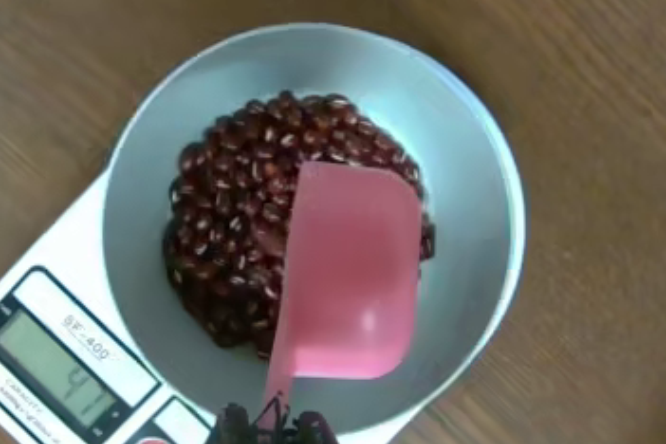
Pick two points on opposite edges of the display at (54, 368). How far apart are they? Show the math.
True size ~ 5.2 cm
Opposite edges: (7, 323), (101, 414)
Size in pixels = sqrt((101 - 7)**2 + (414 - 323)**2) = 131 px
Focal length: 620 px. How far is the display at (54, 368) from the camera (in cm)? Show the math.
Depth = focal length * true size / size in pixels = 620 * 5.2 / 131 = 24.6 cm
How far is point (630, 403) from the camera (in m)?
0.267
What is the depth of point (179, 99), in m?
0.186
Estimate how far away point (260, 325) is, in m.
0.212
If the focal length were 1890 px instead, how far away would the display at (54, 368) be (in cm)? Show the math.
Depth = focal length * true size / size in pixels = 1890 * 5.2 / 131 = 75.0 cm
